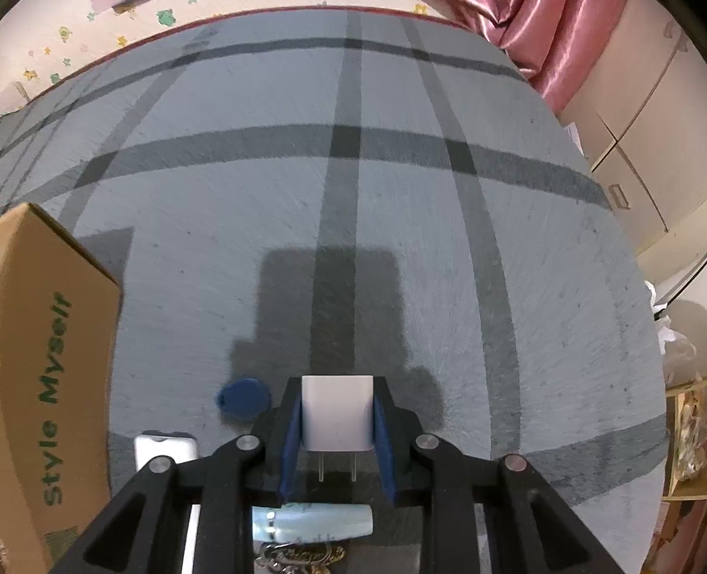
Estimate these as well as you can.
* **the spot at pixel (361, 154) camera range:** 10.0 inches
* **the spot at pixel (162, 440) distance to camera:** 5.3 inches
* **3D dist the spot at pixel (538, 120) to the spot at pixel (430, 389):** 16.5 inches
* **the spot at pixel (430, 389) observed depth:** 6.7 inches
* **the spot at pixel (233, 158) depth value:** 9.6 inches
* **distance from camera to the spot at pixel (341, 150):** 10.0 inches
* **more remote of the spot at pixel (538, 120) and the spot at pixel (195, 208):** The spot at pixel (538, 120)
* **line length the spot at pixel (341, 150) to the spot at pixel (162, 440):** 10.6 inches
